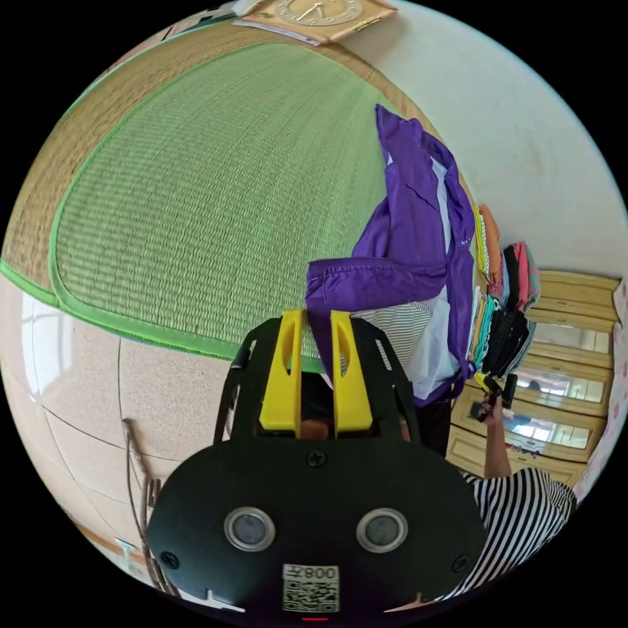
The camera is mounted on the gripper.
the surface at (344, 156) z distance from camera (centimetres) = 20.5
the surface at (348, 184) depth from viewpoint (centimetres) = 21.6
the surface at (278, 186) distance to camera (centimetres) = 16.5
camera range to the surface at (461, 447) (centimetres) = 102.7
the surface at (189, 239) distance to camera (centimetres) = 12.6
